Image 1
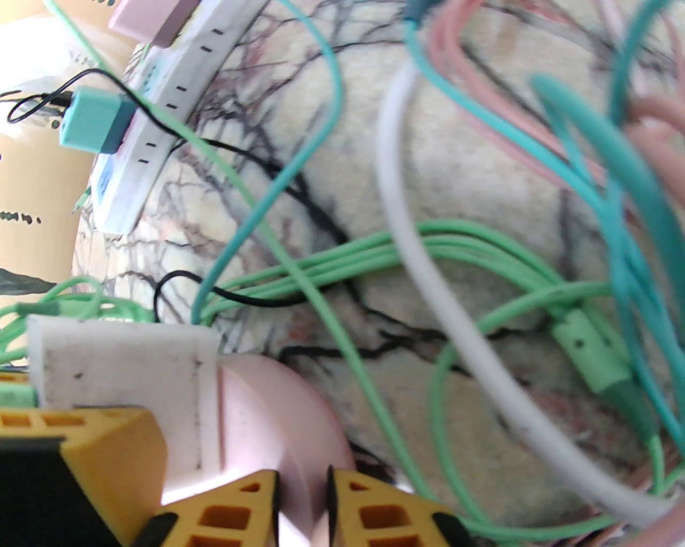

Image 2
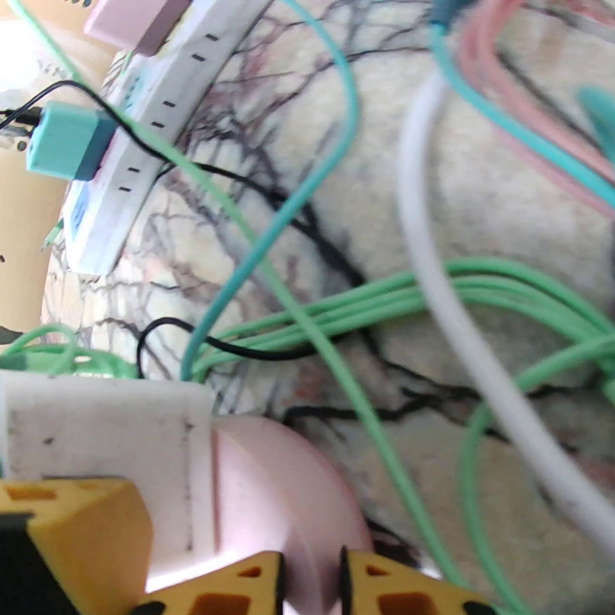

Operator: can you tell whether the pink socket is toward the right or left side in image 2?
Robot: left
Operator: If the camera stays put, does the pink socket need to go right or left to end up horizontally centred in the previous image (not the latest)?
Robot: right
